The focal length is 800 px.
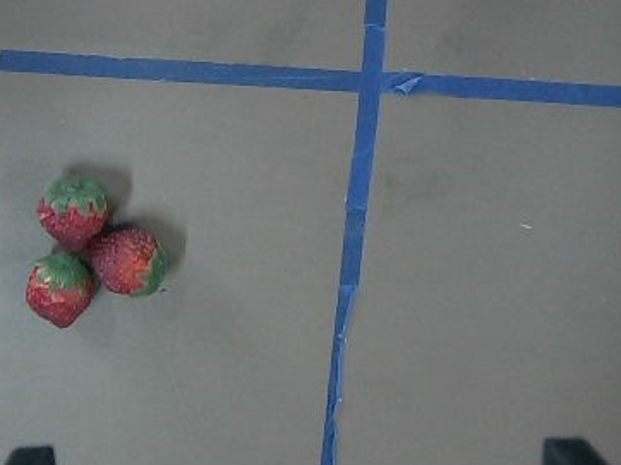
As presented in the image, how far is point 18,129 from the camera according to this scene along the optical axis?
356 mm

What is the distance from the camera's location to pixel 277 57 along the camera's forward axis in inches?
14.18

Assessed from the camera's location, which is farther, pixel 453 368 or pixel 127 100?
pixel 453 368

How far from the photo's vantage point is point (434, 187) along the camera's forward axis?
0.386 metres

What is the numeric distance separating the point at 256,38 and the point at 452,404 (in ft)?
0.683

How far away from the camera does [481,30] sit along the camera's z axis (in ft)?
1.203

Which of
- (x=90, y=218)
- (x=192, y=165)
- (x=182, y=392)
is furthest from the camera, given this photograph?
(x=182, y=392)

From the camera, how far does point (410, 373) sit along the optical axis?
1.350ft

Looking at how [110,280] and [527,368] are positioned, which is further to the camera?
[527,368]

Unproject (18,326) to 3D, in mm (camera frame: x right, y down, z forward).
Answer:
(-143, 47, 383)

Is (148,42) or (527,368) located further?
(527,368)

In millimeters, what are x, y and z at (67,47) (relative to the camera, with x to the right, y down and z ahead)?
(-110, -84, 348)

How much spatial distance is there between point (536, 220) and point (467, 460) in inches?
5.14

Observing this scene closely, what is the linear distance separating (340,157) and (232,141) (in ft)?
0.169

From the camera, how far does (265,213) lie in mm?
381

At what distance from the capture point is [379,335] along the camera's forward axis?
1.326 feet

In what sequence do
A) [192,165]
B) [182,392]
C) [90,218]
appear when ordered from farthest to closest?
[182,392] → [192,165] → [90,218]

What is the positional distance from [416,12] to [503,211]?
0.343 ft

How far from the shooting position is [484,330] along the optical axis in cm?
40.9

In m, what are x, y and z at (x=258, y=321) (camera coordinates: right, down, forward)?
(-0.026, 0.044, 0.396)

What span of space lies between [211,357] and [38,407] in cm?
9.1

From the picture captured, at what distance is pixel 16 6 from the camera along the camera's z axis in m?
0.340

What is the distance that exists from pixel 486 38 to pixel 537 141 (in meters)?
0.055
